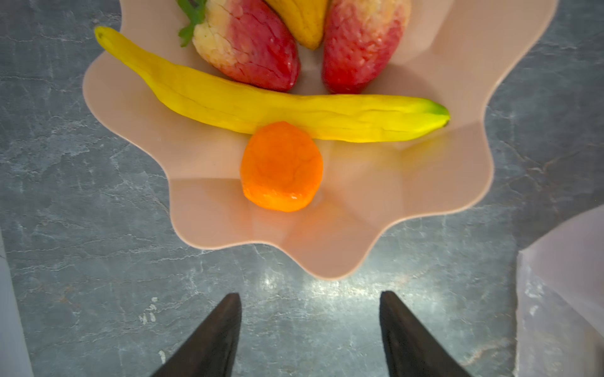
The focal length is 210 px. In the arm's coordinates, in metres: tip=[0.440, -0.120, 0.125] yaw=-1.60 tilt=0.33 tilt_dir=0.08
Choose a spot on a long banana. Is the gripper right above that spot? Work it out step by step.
Long banana: pixel (261, 107)
Going straight down, the gripper lands at: (305, 255)
Offset right in the image ≈ -0.033 m
Offset up in the image ≈ 0.095 m
Image right, in the arm's axes = (cos(yaw), sin(yaw)) = (cos(-1.60), sin(-1.60)) = (-0.029, -1.000)
Image up, in the arm's axes = (-sin(yaw), cos(yaw)) = (1.000, -0.029)
Move = offset right × image right + offset up × image up = -0.033 × (-0.029, -1.000) + 0.095 × (1.000, -0.029) = (0.096, 0.030) m
New position = tip + move = (0.440, -0.120) + (0.096, 0.030) = (0.536, -0.090) m
Distance to move = √(0.096² + 0.030²) = 0.101 m
Lined up (within 0.02 m)? 0.101 ≥ 0.02, so no
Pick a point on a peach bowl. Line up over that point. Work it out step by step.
Peach bowl: pixel (408, 202)
Going straight down, the gripper lands at: (305, 255)
Offset right in the image ≈ 0.069 m
Offset up in the image ≈ 0.033 m
Image right, in the arm's axes = (cos(yaw), sin(yaw)) = (cos(-1.60), sin(-1.60)) = (-0.029, -1.000)
Image up, in the arm's axes = (-sin(yaw), cos(yaw)) = (1.000, -0.029)
Move = offset right × image right + offset up × image up = 0.069 × (-0.029, -1.000) + 0.033 × (1.000, -0.029) = (0.031, -0.070) m
New position = tip + move = (0.440, -0.120) + (0.031, -0.070) = (0.471, -0.190) m
Distance to move = √(0.031² + (-0.070)²) = 0.077 m
Lined up before moving (within 0.02 m)? 0.077 ≥ 0.02, so no
